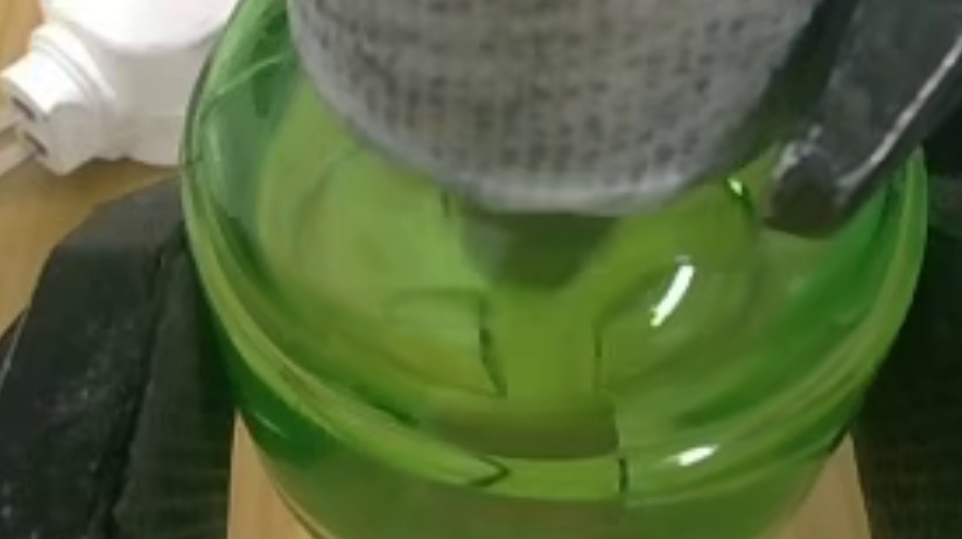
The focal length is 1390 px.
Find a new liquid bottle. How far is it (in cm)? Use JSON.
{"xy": [547, 386], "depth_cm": 6.7}
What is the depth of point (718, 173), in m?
0.063
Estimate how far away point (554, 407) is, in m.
0.067
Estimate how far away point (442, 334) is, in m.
0.067
